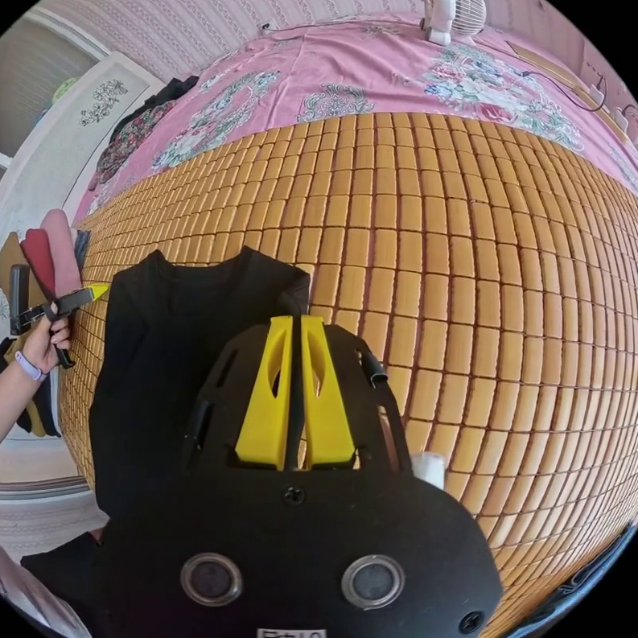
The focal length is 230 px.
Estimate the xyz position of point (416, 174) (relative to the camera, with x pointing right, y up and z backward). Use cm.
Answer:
(10.3, 14.5, -19.4)

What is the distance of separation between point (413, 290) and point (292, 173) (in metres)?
0.20

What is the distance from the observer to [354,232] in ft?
0.66

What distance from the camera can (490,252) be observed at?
162 mm

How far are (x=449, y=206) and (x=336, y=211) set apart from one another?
11.0cm

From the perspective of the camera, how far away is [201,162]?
1.025 feet

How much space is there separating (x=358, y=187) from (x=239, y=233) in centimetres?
14.2

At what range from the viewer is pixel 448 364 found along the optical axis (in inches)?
6.22

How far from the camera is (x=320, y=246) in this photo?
0.21 m

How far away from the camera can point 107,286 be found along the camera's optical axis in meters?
0.33

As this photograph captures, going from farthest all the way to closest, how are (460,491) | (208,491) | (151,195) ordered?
(151,195), (460,491), (208,491)

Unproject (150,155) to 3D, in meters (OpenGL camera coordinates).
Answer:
(-0.465, 0.472, -0.425)

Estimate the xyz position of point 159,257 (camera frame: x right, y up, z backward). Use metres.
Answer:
(-0.237, 0.093, -0.278)

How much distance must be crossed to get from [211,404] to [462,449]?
18.0 centimetres

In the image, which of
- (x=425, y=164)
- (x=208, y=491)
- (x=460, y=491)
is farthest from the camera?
(x=425, y=164)

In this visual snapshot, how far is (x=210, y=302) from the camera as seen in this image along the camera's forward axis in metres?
0.23

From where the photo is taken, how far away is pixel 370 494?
45 mm

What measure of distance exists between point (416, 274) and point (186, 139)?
0.58 meters

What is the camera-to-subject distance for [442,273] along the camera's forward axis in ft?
0.57

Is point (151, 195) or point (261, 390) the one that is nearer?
point (261, 390)

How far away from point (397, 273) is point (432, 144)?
0.567 ft

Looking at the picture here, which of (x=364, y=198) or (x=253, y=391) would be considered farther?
(x=364, y=198)

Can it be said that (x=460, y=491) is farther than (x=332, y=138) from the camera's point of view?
No
